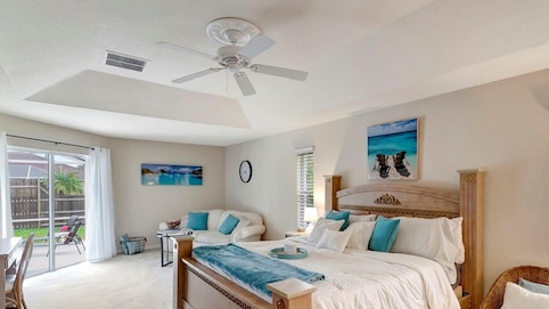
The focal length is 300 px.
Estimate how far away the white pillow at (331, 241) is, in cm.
342.4
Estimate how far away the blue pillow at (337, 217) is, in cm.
405.5
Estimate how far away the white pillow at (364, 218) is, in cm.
392.2
